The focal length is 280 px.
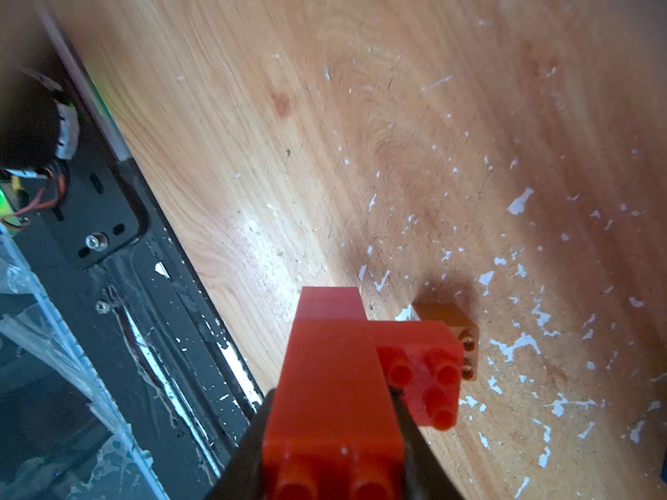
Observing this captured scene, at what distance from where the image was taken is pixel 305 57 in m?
0.186

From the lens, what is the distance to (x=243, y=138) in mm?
196

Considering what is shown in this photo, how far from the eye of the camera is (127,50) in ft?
0.639

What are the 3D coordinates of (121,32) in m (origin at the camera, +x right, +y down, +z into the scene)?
(-0.148, -0.142, 0.194)

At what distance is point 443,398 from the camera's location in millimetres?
100

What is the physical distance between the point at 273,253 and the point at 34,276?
0.193 meters

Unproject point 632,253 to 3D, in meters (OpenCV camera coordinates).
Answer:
(0.198, 0.002, 0.185)

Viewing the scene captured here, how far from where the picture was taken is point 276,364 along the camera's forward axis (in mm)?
217

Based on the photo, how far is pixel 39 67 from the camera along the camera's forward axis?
0.195m

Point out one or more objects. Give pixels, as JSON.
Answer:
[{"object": "amber-brown brick", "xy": [447, 321]}]

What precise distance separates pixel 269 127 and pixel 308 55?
0.168 feet

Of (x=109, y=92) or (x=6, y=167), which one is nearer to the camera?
(x=6, y=167)

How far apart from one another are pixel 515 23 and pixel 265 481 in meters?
0.248

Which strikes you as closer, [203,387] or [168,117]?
[168,117]

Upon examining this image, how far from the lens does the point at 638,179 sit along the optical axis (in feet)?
0.588

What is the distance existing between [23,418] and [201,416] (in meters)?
0.157

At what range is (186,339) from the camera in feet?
0.728
